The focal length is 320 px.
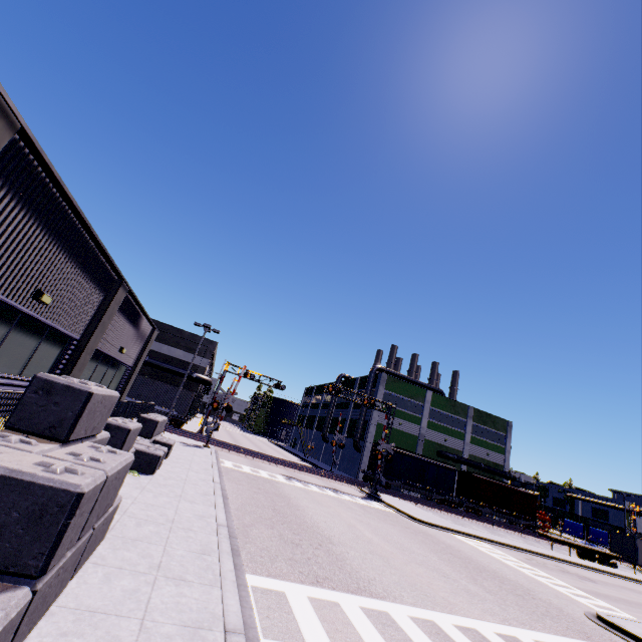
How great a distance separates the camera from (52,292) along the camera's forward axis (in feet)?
27.1

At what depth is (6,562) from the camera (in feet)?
11.5

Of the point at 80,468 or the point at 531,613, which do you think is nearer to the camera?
the point at 80,468

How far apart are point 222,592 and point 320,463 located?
159 ft

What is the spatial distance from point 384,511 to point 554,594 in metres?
11.4

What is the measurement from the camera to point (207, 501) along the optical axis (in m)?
11.8

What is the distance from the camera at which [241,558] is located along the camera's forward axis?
8.39m

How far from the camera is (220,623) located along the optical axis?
5.23 m

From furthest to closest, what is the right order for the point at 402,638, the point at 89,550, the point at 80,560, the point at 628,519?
the point at 628,519
the point at 402,638
the point at 89,550
the point at 80,560

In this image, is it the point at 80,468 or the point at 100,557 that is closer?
the point at 80,468

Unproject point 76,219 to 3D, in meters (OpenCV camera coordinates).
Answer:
(-6.10, -2.54, 8.02)

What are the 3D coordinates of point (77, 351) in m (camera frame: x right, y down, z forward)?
(-8.15, 1.02, 10.75)

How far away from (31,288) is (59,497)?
19.3 ft

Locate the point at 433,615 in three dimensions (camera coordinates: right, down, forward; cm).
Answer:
(308, 803, 875)

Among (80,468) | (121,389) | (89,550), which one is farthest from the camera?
(121,389)

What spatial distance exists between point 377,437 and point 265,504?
3242 cm

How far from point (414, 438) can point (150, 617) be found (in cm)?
4667

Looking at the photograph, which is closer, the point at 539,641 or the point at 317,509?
the point at 539,641

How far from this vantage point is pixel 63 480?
12.7 ft

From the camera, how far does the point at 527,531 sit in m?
43.8

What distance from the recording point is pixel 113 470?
16.7 feet

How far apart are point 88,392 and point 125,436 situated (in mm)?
5596

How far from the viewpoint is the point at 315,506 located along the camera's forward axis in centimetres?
1844
